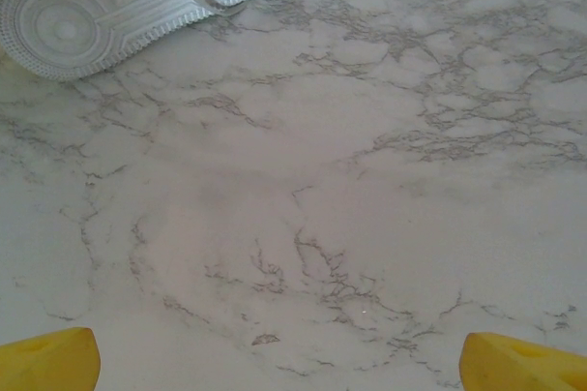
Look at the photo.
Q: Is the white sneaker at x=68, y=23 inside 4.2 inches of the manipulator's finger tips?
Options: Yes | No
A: No
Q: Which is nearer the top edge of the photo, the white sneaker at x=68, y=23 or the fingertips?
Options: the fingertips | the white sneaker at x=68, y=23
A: the white sneaker at x=68, y=23
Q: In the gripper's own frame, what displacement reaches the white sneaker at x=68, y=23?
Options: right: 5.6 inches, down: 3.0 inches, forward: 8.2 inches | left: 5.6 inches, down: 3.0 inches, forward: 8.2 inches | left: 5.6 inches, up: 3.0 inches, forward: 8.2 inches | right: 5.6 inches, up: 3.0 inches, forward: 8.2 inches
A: left: 5.6 inches, up: 3.0 inches, forward: 8.2 inches
